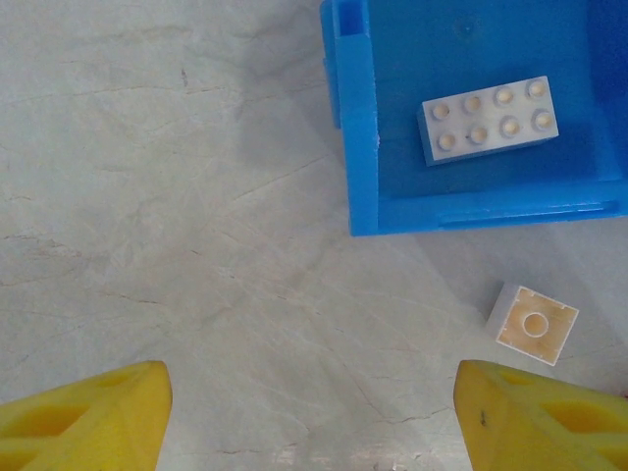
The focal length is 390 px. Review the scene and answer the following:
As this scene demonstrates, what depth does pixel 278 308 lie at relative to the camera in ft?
0.753

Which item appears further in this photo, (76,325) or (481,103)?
(76,325)

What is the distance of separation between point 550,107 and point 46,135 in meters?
0.295

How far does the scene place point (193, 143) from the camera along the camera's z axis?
235 millimetres

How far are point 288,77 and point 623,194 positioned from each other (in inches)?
6.97

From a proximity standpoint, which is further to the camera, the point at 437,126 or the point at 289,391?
the point at 289,391

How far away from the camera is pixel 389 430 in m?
0.223

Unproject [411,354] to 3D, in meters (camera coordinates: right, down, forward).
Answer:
(0.060, 0.068, 0.222)

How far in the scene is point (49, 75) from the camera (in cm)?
24.4

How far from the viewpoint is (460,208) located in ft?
0.544

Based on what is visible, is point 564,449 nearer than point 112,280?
Yes

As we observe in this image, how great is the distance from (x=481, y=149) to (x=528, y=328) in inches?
3.73

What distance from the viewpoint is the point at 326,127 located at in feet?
0.744

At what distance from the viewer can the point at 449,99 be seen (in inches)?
7.79

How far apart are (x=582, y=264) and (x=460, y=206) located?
0.339 ft

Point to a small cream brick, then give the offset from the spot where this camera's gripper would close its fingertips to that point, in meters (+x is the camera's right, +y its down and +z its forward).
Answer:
(532, 325), offset (0.114, 0.010, 0.103)

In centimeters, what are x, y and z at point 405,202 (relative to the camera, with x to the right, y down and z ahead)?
(4.3, -1.5, 16.8)

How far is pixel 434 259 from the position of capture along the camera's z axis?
221 mm
